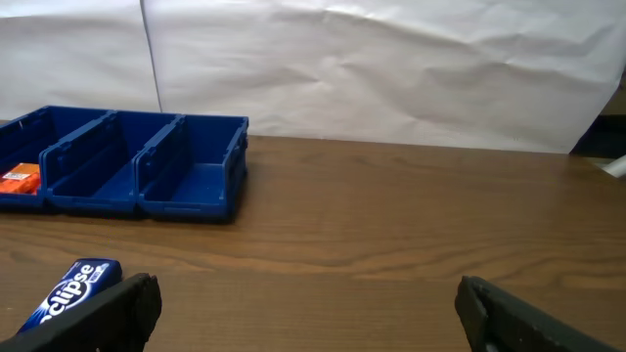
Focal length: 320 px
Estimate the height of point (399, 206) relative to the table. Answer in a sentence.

Point (399, 206) is 0.0 cm above the table.

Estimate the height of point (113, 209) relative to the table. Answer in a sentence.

Point (113, 209) is 2.4 cm above the table.

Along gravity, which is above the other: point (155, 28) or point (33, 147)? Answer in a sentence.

Of point (155, 28) and point (33, 147), point (155, 28) is higher.

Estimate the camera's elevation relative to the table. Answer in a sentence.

The camera is 24.6 cm above the table.

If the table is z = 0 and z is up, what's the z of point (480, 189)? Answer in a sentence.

Relative to the table, the height of point (480, 189) is 0.0 cm.

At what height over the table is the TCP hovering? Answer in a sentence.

The fingertips are 17.0 cm off the table.

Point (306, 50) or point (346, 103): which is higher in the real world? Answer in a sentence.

Of point (306, 50) and point (346, 103), point (306, 50) is higher.

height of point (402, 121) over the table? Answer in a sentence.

Point (402, 121) is 5.3 cm above the table.

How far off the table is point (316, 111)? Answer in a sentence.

Relative to the table, the height of point (316, 111) is 6.2 cm.

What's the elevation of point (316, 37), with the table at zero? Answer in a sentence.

Relative to the table, the height of point (316, 37) is 18.3 cm.

